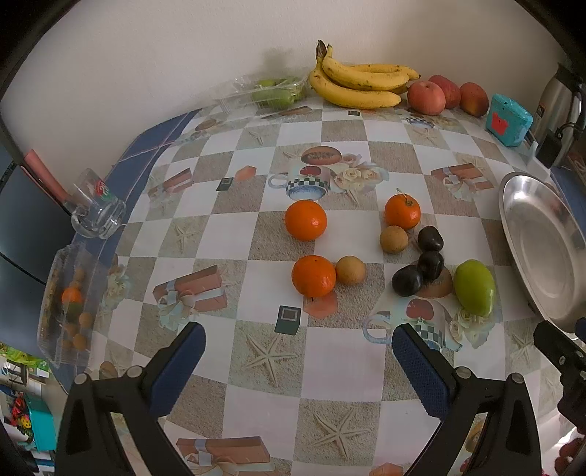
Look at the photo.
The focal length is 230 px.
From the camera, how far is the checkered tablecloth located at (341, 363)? I'd say 0.164m.
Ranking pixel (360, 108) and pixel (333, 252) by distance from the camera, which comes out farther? Pixel (360, 108).
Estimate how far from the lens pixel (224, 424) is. About 0.152m.
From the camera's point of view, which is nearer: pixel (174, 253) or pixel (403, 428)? Pixel (403, 428), I think.
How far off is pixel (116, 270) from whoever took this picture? The depth is 0.256m.
